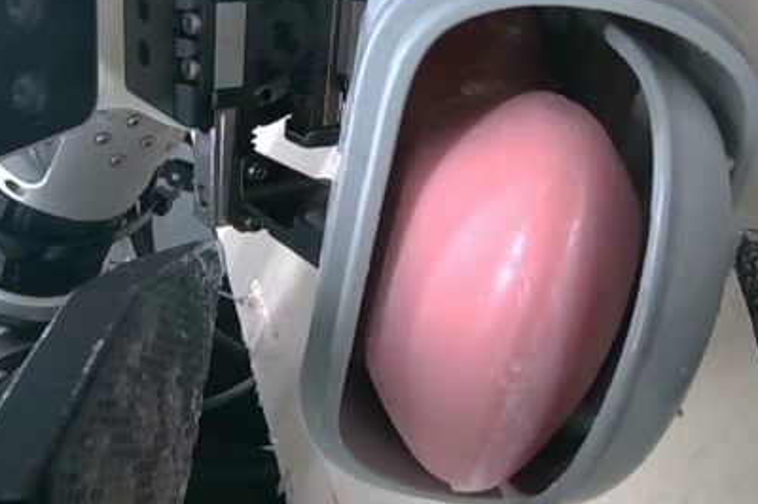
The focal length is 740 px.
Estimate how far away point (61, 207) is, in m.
0.26
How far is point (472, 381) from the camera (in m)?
0.07
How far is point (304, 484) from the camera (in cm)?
26.6
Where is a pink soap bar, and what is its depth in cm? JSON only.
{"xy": [499, 279], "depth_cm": 6.6}
